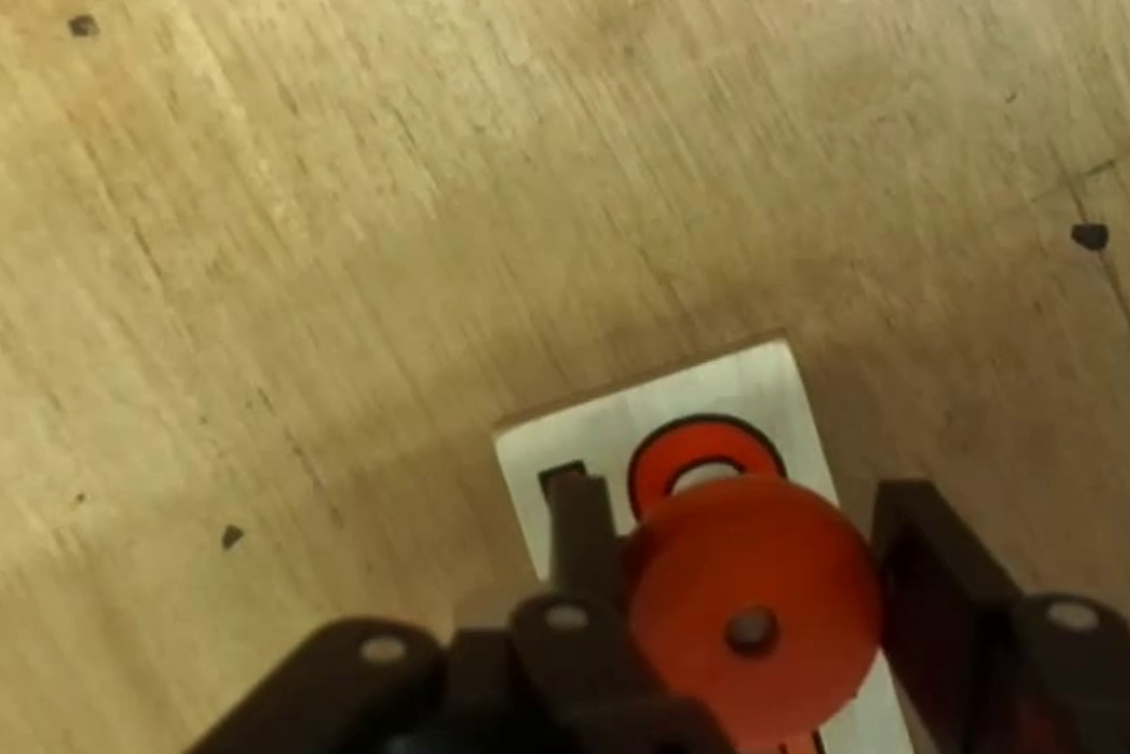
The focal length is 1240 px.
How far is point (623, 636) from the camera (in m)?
0.123
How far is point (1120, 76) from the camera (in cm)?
21.4
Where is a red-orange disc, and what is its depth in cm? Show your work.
Pixel: (746, 549)
Edge pixels: (661, 506), (852, 697)
Span in the image = √((852 − 661)² + (697 − 506)²) = 270 px
True span ≈ 3.5 cm
Depth = focal length × true span ÷ span in the image = 1240 × 3.5 ÷ 270 = 16.1 cm
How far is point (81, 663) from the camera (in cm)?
22.8
